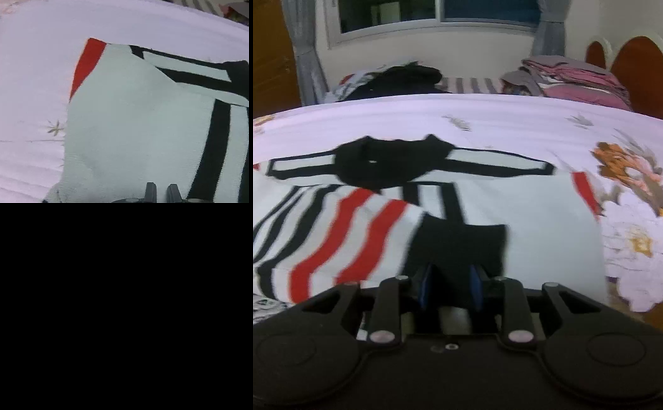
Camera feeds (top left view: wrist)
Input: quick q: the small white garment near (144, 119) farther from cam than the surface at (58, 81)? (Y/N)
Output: N
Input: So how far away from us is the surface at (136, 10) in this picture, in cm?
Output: 39.0 cm
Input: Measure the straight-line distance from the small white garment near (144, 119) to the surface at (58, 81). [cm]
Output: 9.7 cm
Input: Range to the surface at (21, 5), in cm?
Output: 35.2 cm
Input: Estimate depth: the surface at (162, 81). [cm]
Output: 22.9 cm
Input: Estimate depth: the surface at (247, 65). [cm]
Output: 30.3 cm
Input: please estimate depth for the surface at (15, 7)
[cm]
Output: 34.6 cm
